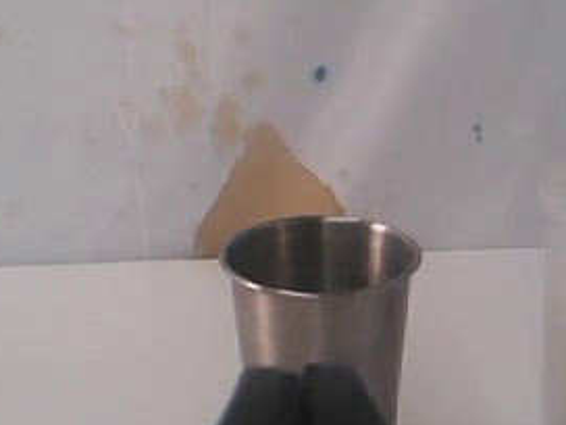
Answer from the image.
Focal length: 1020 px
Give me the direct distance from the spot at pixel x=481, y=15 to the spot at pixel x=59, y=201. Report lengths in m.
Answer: 0.323 m
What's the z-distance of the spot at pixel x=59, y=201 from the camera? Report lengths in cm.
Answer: 73.1 cm
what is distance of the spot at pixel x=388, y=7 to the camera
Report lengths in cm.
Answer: 69.0 cm
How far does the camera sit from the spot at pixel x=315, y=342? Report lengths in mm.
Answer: 412 mm
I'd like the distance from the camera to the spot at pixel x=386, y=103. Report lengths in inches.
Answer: 28.1 in
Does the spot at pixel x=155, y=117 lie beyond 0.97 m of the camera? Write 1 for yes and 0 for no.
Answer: 0
